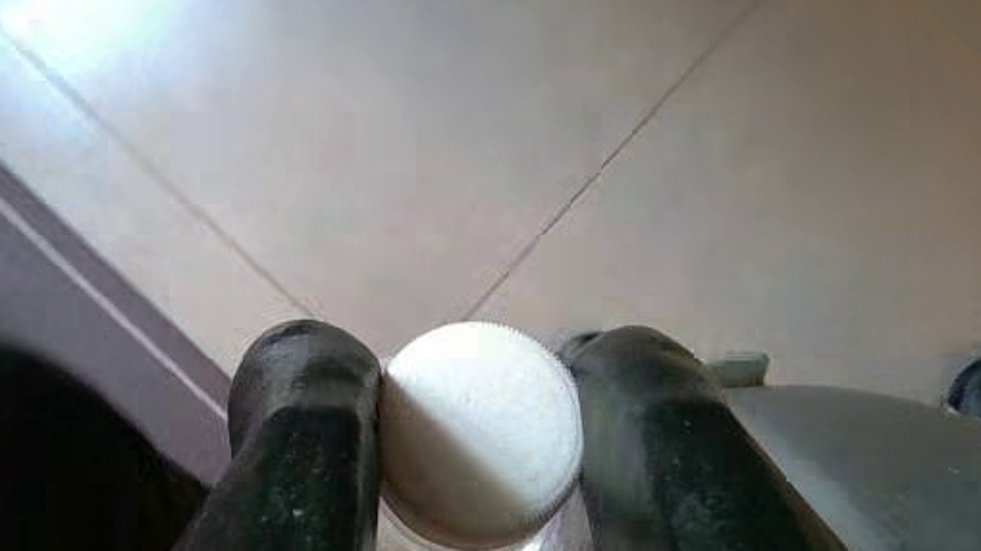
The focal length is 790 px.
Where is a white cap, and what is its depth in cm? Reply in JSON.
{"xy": [482, 434], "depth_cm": 9.0}
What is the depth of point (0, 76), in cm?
69.7
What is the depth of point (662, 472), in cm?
6.7
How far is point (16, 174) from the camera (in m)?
0.708
